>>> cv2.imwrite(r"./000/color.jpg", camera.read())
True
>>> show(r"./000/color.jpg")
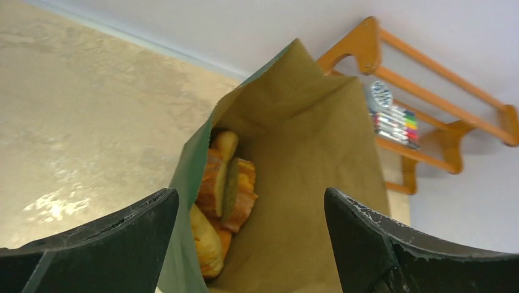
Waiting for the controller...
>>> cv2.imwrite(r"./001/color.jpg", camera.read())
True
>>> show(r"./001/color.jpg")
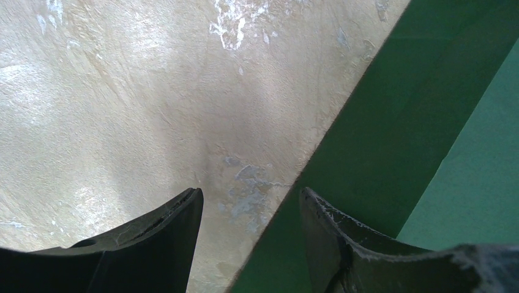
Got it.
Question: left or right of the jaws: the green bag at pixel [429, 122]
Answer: Right.

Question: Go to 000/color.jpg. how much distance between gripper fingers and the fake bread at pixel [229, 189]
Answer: 243 mm.

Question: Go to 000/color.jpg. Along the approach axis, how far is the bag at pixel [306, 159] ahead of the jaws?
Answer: 115 mm.

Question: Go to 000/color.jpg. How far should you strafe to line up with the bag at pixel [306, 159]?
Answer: 58 mm to the right.

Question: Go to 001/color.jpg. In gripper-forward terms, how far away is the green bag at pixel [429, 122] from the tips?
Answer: 15 mm.

